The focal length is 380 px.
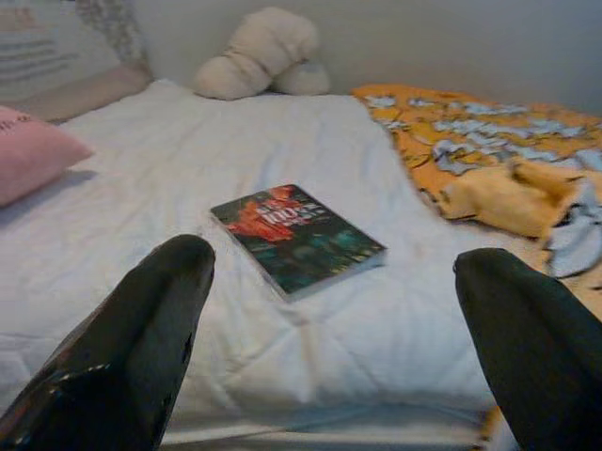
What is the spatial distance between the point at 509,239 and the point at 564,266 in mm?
86

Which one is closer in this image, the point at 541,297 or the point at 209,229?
the point at 541,297

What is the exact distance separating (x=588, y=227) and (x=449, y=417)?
10.89 inches

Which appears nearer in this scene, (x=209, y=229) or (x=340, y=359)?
(x=340, y=359)

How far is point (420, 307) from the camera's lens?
15.77 inches

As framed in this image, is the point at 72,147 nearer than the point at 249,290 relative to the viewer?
No

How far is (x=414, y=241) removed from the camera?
0.500 meters

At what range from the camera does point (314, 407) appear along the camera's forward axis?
353 millimetres

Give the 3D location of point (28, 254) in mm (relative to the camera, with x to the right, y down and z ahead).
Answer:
(-309, 30, 430)

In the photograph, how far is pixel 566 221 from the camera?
17.59 inches

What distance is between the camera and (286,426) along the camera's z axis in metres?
0.359

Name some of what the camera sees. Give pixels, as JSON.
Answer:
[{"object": "cream plush toy", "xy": [259, 52]}]

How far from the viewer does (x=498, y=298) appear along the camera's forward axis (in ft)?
0.269

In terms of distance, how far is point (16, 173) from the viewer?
1.593 ft

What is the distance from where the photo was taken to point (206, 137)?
845mm

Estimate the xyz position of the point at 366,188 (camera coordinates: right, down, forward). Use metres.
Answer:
(0.107, -0.065, 0.649)

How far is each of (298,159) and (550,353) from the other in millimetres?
711

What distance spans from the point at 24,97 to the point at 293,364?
2.941 feet
